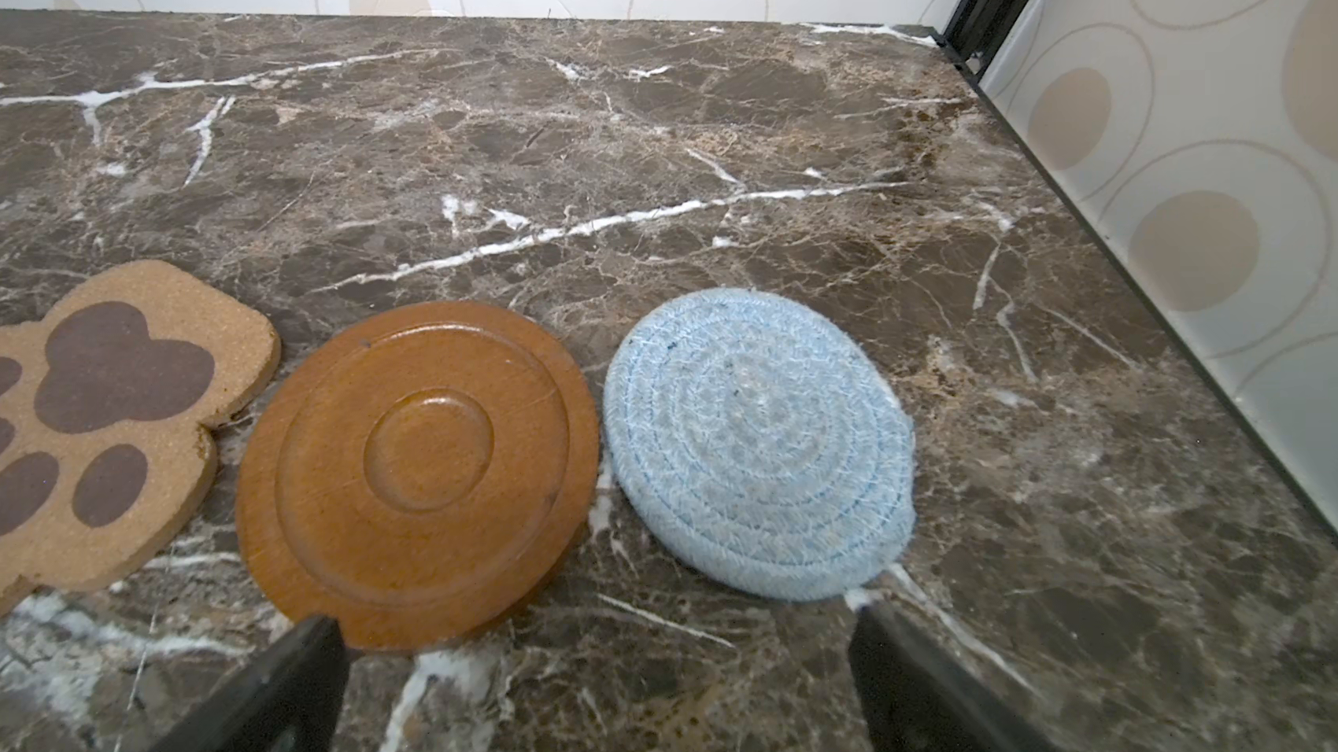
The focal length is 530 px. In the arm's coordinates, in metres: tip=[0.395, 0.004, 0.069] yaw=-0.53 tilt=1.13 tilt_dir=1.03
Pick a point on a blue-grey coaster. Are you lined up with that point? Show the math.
Blue-grey coaster: pixel (760, 436)
Where the gripper would land if lowered vertically: (588, 688)
Error right in the picture ≈ 0.058 m
Error up in the picture ≈ 0.067 m
Picture right, in the arm's axes = (cos(yaw), sin(yaw)) = (cos(-0.53), sin(-0.53)) = (0.863, -0.506)
Picture up, in the arm's axes = (-sin(yaw), cos(yaw)) = (0.506, 0.863)
Move = error right × picture right + error up × picture up = 0.058 × (0.863, -0.506) + 0.067 × (0.506, 0.863) = (0.084, 0.028) m
Goal = tip + move = (0.395, 0.004) + (0.084, 0.028) = (0.479, 0.032) m
Length of the move = √(0.084² + 0.028²) = 0.089 m
Lined up (within 0.02 m)? 0.089 ≥ 0.02, so no
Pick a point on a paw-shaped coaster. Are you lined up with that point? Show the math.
Paw-shaped coaster: pixel (36, 473)
Where the gripper would land if lowered vertically: (588, 688)
Error right in the picture ≈ -0.168 m
Error up in the picture ≈ 0.052 m
Picture right, in the arm's axes = (cos(yaw), sin(yaw)) = (cos(-0.53), sin(-0.53)) = (0.863, -0.506)
Picture up, in the arm's axes = (-sin(yaw), cos(yaw)) = (0.506, 0.863)
Move = error right × picture right + error up × picture up = -0.168 × (0.863, -0.506) + 0.052 × (0.506, 0.863) = (-0.119, 0.130) m
Goal = tip + move = (0.395, 0.004) + (-0.119, 0.130) = (0.276, 0.134) m
Length of the move = √((-0.119)² + 0.130²) = 0.176 m
Lined up (within 0.02 m)? 0.176 ≥ 0.02, so no
